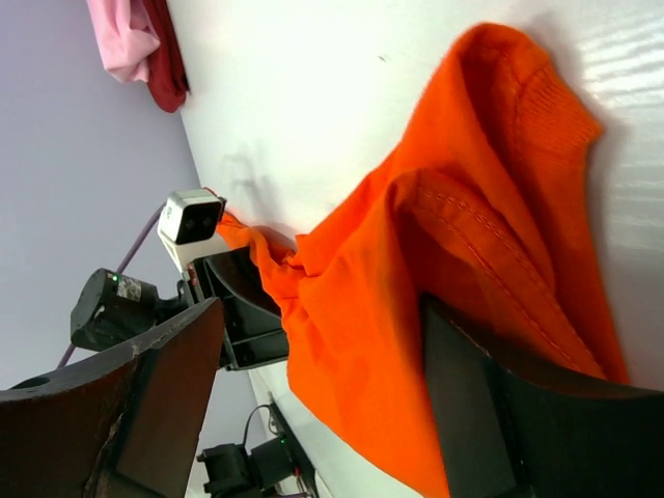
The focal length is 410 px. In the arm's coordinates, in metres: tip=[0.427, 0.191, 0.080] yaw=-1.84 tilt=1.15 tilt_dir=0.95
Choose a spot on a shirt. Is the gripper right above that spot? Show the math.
Shirt: at (457, 206)
Spot straight below the gripper: (366, 290)
Offset right in the image ≈ 0.032 m
Offset up in the image ≈ 0.047 m
Image right, in the arm's axes = (cos(yaw), sin(yaw)) = (cos(-1.84), sin(-1.84)) = (-0.266, -0.964)
Image up, in the arm's axes = (-sin(yaw), cos(yaw)) = (0.964, -0.266)
Move = offset right × image right + offset up × image up = 0.032 × (-0.266, -0.964) + 0.047 × (0.964, -0.266) = (0.037, -0.043) m
Target = tip + move = (0.427, 0.191) + (0.037, -0.043) = (0.464, 0.148) m
Distance to move = √(0.037² + (-0.043)²) = 0.057 m
Lined up (within 0.02 m)? 0.057 ≥ 0.02, so no
